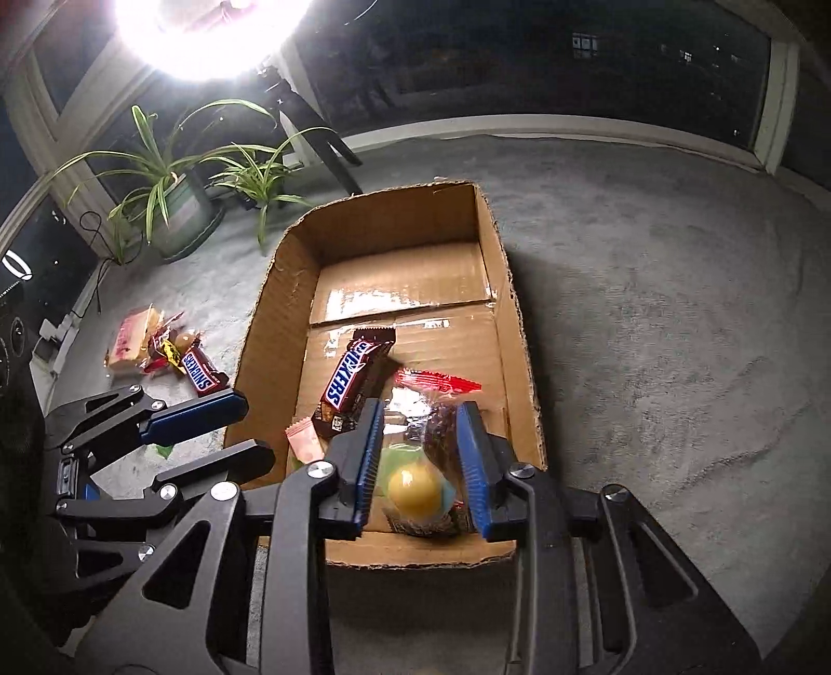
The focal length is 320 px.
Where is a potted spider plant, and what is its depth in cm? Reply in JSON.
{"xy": [177, 214], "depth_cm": 37.5}
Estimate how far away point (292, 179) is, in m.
0.457
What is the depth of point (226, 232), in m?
0.423
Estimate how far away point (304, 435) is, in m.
0.207
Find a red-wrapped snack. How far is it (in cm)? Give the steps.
Position in the image: (356, 380)
Edges: (328, 439), (384, 327)
Size in pixels = sqrt((384 - 328)**2 + (439 - 327)**2) = 125 px
True size ~ 8.9 cm
Depth = focal length * true size / size in pixels = 320 * 8.9 / 125 = 22.8 cm
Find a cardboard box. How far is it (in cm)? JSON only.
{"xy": [416, 261], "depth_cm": 28.1}
